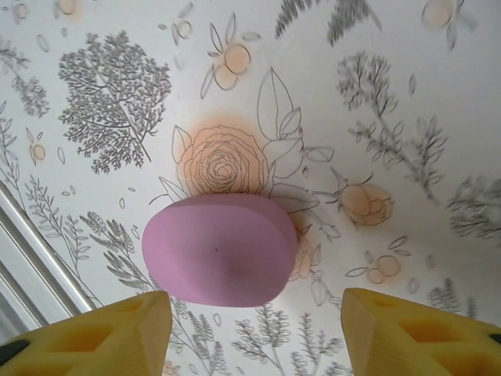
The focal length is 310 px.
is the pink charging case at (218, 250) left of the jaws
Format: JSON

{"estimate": true}

